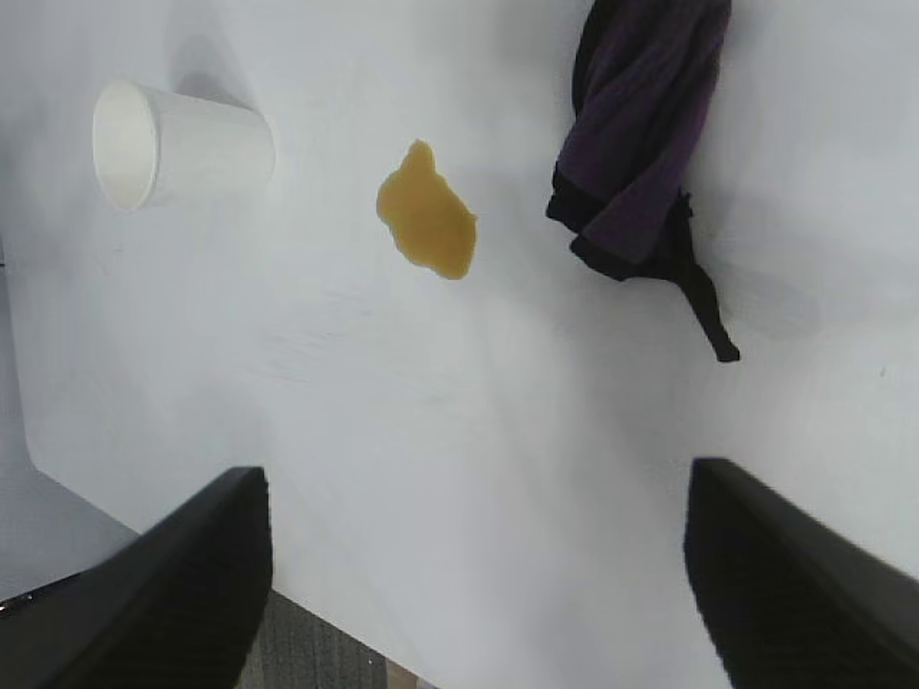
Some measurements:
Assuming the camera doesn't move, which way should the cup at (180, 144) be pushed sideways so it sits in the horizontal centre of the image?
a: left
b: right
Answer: b
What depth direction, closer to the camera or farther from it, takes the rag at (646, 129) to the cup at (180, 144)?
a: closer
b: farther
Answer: b
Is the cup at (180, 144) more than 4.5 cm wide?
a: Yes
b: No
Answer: a
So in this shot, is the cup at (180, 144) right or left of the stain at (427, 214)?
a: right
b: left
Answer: b
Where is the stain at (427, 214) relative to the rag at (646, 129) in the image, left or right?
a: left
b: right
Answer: a
